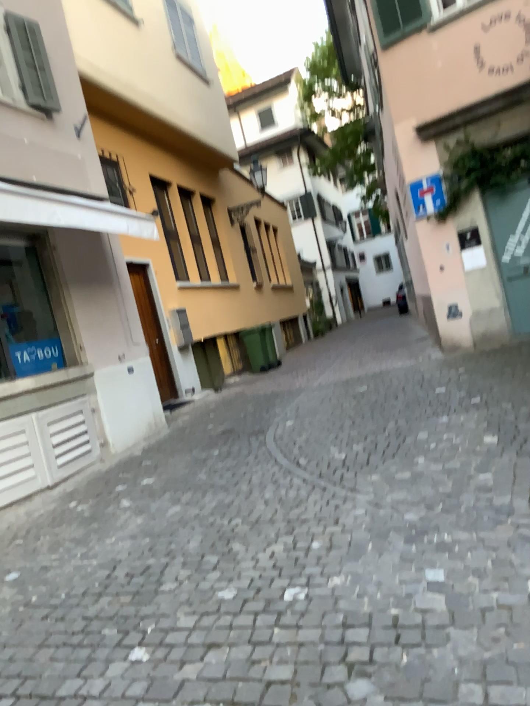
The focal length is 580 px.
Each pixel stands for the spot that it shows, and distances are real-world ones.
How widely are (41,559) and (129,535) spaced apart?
1.83 feet

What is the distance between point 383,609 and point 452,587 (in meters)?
0.32

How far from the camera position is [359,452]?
461 cm

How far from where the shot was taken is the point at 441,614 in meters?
2.35

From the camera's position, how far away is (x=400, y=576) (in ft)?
8.82

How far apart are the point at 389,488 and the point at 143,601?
1.71 metres

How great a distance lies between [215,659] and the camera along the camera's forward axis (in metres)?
2.27

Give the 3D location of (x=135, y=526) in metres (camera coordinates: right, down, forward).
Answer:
(-0.87, 1.23, 3.97)

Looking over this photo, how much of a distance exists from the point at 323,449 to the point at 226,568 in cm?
186

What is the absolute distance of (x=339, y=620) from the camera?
2.43 m

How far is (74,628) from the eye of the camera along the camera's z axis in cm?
278

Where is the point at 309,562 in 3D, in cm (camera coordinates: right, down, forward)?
(23, 112, 300)

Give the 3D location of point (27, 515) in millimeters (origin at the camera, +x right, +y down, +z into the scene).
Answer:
(-1905, 1377, 4719)

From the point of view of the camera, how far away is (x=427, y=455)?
419 centimetres

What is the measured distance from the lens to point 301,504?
3.87 metres

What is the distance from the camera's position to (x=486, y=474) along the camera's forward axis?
357 cm
